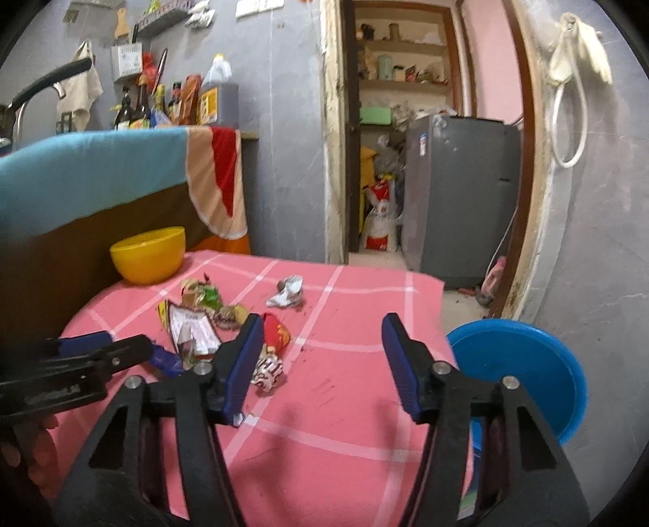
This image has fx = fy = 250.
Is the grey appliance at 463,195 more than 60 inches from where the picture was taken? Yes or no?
no
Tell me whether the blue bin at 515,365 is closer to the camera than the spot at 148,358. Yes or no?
no
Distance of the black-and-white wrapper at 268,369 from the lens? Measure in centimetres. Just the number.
17.1
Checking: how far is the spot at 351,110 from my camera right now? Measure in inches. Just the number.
50.2
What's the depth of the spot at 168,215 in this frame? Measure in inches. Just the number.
16.5
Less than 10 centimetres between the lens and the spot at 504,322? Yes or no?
no
